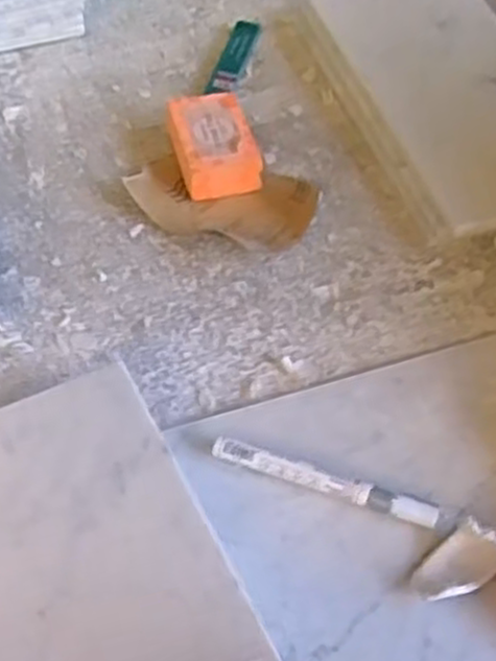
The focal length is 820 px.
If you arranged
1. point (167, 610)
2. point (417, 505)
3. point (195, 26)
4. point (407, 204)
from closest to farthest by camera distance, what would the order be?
1. point (167, 610)
2. point (417, 505)
3. point (407, 204)
4. point (195, 26)

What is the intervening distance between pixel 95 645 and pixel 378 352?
0.960 feet

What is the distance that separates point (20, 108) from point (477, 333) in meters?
0.445

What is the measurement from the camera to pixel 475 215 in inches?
25.22

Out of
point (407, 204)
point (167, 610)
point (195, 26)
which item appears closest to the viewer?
point (167, 610)

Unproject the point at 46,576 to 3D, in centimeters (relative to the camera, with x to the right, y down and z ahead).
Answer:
(-10.8, 13.2, 42.0)

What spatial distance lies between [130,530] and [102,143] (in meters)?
0.401

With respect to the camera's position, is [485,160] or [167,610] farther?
[485,160]

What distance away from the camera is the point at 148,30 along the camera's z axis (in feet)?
2.700

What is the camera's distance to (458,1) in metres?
0.796

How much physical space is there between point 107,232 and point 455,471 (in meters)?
0.327

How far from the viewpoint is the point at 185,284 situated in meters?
0.625

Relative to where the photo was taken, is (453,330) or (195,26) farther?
(195,26)

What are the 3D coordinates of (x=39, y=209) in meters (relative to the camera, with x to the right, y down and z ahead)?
(-0.171, -0.098, 0.674)

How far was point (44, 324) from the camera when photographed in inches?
23.55

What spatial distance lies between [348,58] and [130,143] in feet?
0.681

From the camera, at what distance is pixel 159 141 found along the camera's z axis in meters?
0.723

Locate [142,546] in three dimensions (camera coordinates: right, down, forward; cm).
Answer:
(-5.7, 11.6, 42.8)

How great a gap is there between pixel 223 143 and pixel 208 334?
167mm

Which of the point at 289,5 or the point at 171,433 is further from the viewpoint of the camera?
the point at 289,5

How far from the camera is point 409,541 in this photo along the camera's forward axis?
1.579 feet

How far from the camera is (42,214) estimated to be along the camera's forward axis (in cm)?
67.0

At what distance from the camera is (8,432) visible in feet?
1.562
